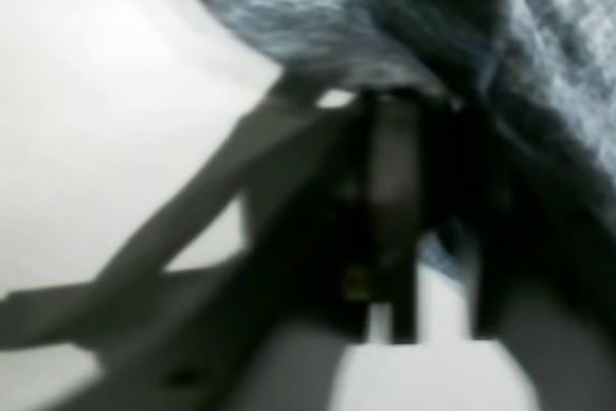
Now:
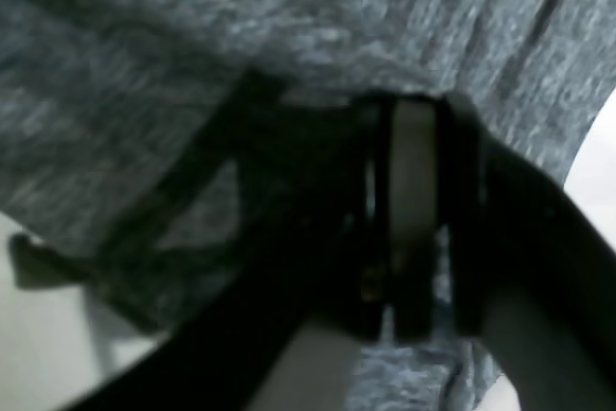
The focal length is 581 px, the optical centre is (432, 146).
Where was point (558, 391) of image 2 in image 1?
on the gripper
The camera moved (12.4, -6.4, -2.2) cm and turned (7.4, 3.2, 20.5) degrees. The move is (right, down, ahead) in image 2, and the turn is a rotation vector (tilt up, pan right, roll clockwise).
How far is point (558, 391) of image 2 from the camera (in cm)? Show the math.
Same point in image 1: it moves with the camera, so can't triangulate
Estimated depth ≈ 6.9 cm
